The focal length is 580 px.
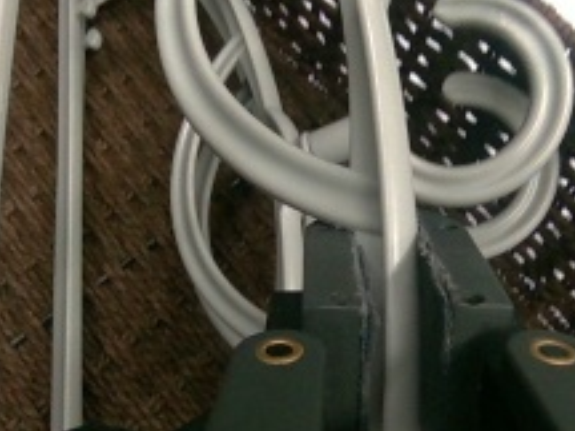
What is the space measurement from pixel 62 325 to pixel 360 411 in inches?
7.01

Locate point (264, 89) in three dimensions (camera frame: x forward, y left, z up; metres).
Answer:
(0.212, 0.008, 0.046)

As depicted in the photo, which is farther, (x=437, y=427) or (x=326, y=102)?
(x=326, y=102)

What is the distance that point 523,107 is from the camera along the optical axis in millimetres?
186

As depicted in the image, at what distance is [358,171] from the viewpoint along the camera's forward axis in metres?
0.109

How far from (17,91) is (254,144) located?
202mm

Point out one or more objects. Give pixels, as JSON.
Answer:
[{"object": "white hanger", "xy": [379, 155]}]

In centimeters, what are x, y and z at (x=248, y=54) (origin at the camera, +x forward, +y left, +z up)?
(21.9, 1.4, 6.0)

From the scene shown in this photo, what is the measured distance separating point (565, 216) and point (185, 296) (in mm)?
151

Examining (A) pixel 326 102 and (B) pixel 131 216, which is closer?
(B) pixel 131 216

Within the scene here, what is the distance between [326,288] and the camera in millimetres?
84

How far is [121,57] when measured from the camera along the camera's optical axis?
284mm

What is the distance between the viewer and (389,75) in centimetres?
11.5

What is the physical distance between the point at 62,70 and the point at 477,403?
253mm

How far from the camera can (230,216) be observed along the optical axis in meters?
0.257

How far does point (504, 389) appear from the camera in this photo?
67mm

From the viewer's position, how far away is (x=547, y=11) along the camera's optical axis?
0.549 feet

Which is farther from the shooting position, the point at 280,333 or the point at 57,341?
the point at 57,341
